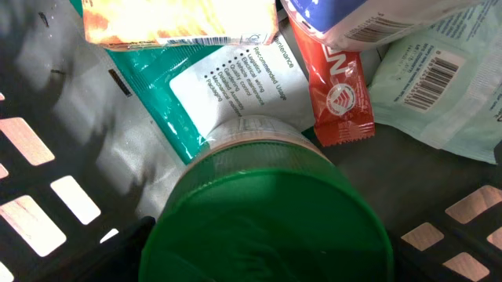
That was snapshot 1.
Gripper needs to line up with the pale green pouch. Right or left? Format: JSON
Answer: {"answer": "right"}
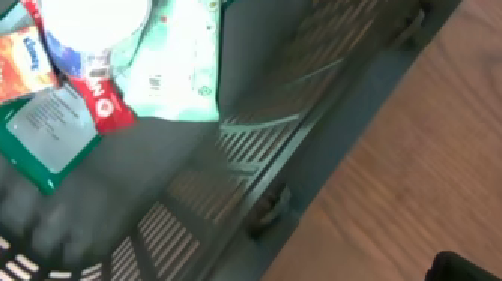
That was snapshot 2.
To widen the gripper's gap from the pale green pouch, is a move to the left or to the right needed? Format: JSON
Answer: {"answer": "right"}
